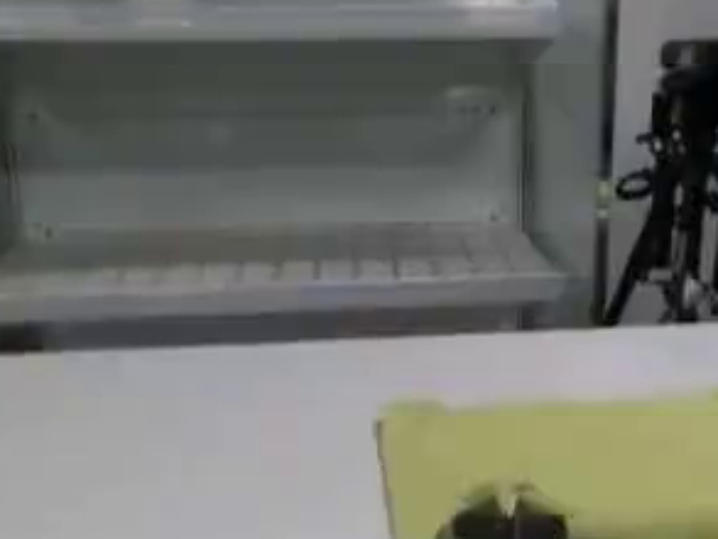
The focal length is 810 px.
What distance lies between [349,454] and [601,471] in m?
0.16

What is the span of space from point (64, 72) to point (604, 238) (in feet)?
3.16

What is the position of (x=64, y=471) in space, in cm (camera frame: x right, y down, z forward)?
(-17.7, 12.4, 50.8)

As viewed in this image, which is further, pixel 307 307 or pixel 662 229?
pixel 662 229

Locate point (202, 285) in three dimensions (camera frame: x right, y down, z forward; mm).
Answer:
(-217, 25, 1185)

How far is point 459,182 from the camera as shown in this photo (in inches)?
59.56

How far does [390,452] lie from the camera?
48.8 cm

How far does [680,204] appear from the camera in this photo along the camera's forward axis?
129.3cm

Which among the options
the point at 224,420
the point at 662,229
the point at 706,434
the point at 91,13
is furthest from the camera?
the point at 662,229

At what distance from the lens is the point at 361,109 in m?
1.48

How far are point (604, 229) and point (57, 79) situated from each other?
3.181ft

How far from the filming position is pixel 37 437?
55.5 cm

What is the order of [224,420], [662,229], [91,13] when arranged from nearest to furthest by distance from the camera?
[224,420], [91,13], [662,229]

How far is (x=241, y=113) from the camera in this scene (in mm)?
1483

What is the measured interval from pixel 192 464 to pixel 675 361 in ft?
1.25

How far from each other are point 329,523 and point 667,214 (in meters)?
1.10

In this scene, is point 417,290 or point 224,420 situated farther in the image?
point 417,290

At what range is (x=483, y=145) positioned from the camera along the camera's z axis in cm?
149.8

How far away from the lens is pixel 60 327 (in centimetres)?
151.1

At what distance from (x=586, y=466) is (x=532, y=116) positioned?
3.346 feet

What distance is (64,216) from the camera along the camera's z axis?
151.4 cm

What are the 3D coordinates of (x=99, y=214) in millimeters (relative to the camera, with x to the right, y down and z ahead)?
(-455, -94, 1517)

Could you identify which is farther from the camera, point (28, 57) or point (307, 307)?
point (28, 57)
